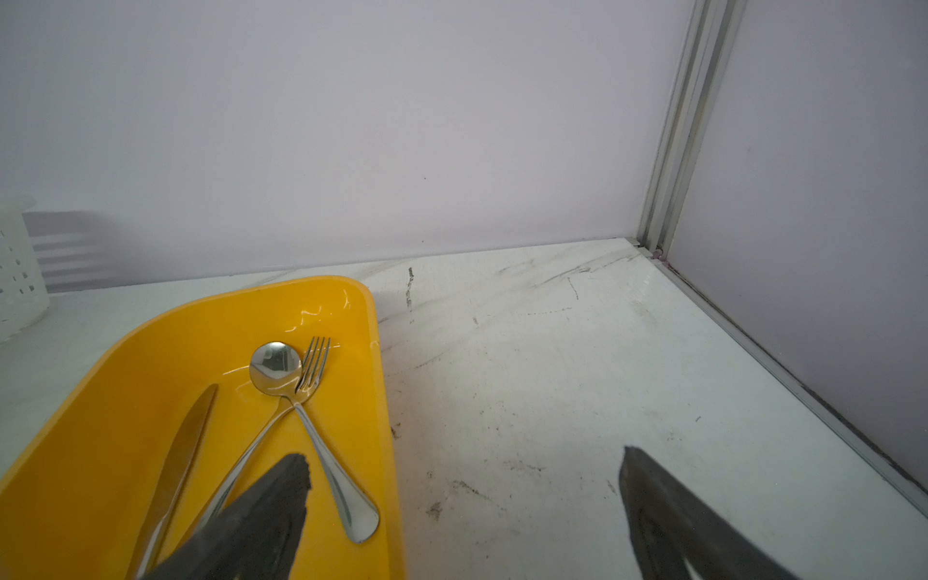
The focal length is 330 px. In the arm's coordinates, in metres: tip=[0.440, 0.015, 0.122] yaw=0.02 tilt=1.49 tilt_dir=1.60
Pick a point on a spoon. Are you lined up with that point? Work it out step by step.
Spoon: pixel (275, 361)
Spot straight below the gripper: below the picture
Error right in the picture ~ -0.142 m
Error up in the picture ~ 0.130 m
Picture right, in the arm's axes = (cos(yaw), sin(yaw)) = (cos(0.02), sin(0.02)) = (1.000, 0.020)
Picture up, in the arm's axes = (-sin(yaw), cos(yaw)) = (-0.020, 1.000)
Move = error right * picture right + error up * picture up = -0.142 * (1.000, 0.020) + 0.130 * (-0.020, 1.000) = (-0.145, 0.127) m
Target = tip + move = (0.440, 0.015) + (-0.145, 0.127) = (0.295, 0.142) m
Distance to move = sqrt((-0.145)**2 + 0.127**2) = 0.193 m
Lined up (within 0.02 m)? 0.193 >= 0.02, so no
